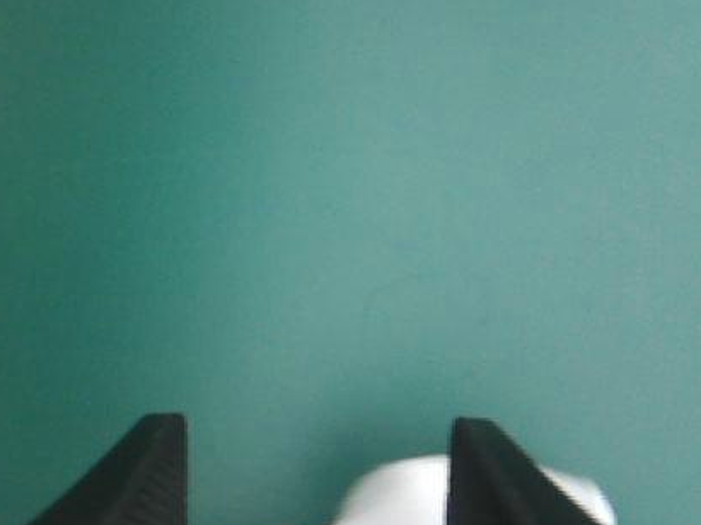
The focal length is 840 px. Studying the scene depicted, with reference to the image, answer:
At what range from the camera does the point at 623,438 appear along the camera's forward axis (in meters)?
0.206

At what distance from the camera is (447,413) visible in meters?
0.210

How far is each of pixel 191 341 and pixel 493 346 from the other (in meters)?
0.078

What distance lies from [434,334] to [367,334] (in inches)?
0.66

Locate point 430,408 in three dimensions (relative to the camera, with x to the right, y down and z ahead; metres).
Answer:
(0.020, 0.036, 0.211)

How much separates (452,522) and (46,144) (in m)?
0.170

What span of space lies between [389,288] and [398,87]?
56 mm

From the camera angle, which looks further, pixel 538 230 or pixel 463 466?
pixel 538 230

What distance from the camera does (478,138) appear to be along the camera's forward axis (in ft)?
0.737

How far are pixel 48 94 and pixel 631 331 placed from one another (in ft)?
0.561

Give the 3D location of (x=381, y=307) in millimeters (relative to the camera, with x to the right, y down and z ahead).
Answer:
(8, 12, 217)

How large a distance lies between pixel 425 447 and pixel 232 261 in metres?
0.069

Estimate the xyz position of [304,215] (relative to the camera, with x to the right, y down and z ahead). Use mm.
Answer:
(-12, -13, 225)

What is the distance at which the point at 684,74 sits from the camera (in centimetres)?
22.3

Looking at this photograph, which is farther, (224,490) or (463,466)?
(224,490)

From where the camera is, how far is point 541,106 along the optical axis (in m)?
0.225

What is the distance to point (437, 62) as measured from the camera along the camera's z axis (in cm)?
23.0

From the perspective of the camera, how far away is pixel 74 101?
23.8 cm

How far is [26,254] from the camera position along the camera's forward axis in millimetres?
229

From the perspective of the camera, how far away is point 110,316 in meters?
0.224
